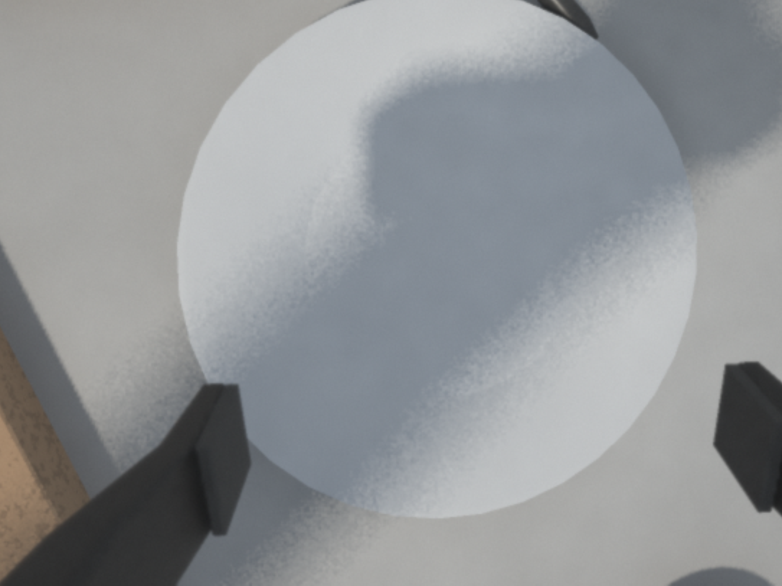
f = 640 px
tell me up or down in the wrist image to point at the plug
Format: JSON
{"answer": "up"}

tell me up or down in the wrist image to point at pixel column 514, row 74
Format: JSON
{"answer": "up"}

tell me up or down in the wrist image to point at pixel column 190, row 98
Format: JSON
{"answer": "up"}

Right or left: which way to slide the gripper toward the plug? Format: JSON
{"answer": "right"}

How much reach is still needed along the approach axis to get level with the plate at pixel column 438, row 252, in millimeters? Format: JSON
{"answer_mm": 112}

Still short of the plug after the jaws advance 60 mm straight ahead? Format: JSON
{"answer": true}

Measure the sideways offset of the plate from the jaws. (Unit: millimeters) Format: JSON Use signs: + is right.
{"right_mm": -5}

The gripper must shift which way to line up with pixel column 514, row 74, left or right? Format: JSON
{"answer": "right"}

